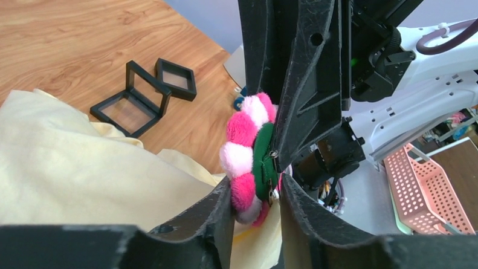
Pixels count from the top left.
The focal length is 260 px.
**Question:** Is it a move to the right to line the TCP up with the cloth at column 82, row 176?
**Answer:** no

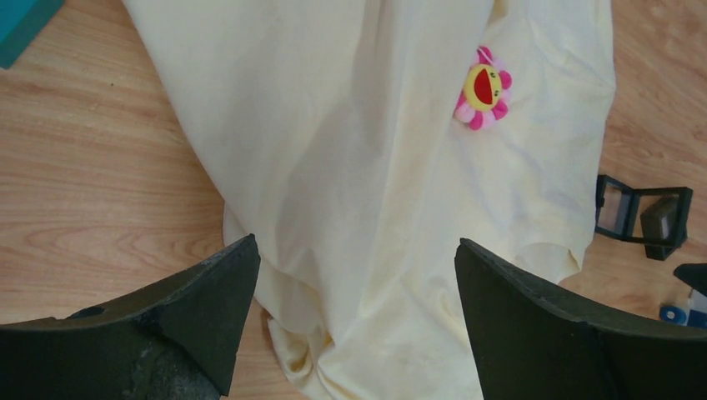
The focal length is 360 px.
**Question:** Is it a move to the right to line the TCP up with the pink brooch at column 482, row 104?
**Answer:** yes

